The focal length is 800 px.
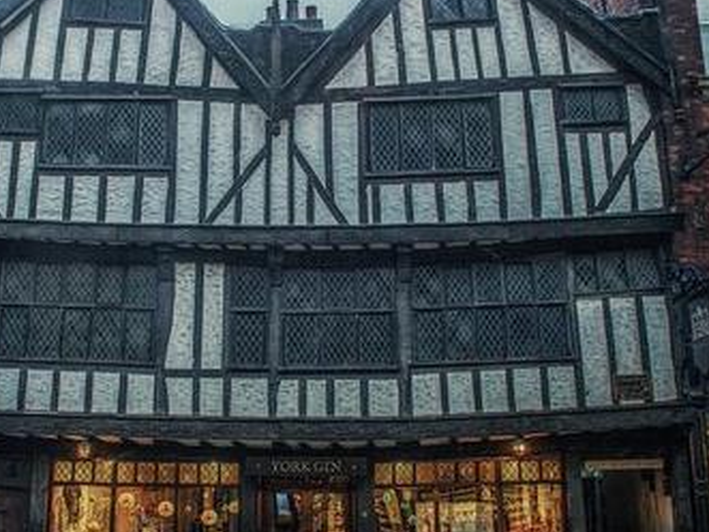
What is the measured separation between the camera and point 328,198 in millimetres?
9349

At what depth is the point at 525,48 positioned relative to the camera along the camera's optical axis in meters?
10.0

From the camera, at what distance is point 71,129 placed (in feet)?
29.9

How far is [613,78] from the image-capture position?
32.7 ft

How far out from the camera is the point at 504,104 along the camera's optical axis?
9.83 metres

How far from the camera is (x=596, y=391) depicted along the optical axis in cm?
931

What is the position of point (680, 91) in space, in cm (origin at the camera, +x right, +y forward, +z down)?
(375, 984, -203)

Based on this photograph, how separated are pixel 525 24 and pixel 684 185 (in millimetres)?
2658

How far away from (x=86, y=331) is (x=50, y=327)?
42 centimetres

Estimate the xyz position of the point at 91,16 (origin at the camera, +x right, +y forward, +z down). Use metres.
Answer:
(-3.20, 9.45, -3.04)

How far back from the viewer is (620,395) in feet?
30.6

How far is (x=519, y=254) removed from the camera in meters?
9.56

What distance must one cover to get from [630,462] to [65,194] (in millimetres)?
7292

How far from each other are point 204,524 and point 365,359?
272 cm

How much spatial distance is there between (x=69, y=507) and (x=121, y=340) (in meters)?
2.09

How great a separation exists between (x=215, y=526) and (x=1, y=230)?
424 centimetres

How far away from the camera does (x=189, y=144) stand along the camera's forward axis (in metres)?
9.24

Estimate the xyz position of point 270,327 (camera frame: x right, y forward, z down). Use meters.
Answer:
(-0.97, 9.11, 0.70)
